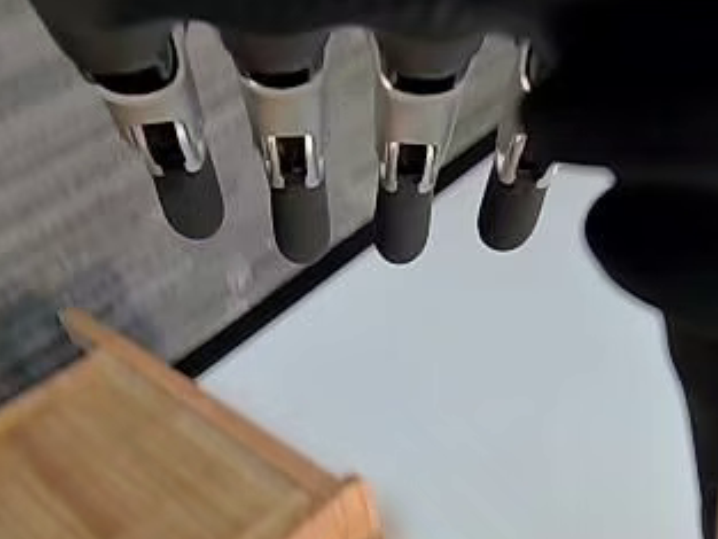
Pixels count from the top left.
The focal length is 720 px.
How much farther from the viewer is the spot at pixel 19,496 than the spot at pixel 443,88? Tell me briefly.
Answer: Around 44.5 centimetres, I think.
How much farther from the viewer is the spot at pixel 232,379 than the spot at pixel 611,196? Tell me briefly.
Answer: Around 79.7 centimetres, I think.
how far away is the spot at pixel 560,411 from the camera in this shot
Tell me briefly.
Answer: The camera is 72.4 centimetres from the spot at pixel 560,411.
